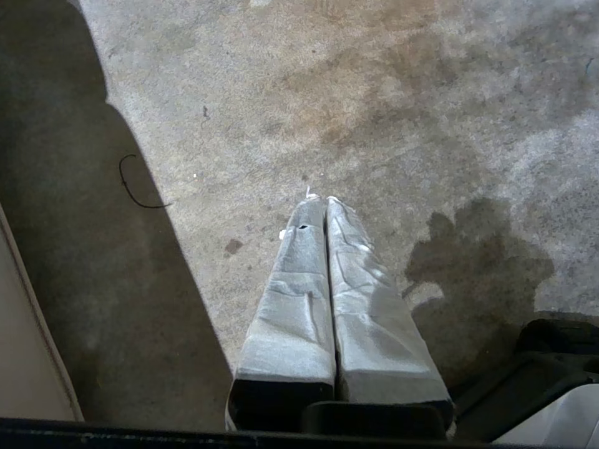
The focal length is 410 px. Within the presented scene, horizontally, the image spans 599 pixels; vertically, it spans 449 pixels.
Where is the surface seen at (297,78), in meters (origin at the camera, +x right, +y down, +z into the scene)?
(-0.003, -0.203, 0.565)

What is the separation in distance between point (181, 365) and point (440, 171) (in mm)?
455

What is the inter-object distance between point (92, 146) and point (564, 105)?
2.169 feet

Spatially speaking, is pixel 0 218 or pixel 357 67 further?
pixel 357 67

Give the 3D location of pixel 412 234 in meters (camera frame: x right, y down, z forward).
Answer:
(0.155, 0.015, 0.567)

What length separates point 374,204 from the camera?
0.57 metres

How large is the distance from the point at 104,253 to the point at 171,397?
0.749 feet

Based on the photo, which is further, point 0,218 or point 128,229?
point 128,229

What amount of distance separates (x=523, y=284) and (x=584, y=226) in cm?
11.5

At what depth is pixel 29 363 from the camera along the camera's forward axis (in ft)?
1.26

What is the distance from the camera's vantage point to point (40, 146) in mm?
566

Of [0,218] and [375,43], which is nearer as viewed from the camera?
[0,218]

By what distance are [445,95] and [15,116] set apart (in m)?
0.61

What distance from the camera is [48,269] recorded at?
566 millimetres

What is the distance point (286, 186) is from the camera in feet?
1.86

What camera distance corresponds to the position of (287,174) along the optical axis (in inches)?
22.27

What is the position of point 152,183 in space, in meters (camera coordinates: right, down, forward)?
(-0.209, -0.058, 0.566)

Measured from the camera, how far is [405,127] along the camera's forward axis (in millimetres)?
565

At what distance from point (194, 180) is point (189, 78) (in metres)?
0.14

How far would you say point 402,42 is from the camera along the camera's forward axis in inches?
22.22

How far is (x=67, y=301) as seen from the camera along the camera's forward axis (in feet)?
1.86
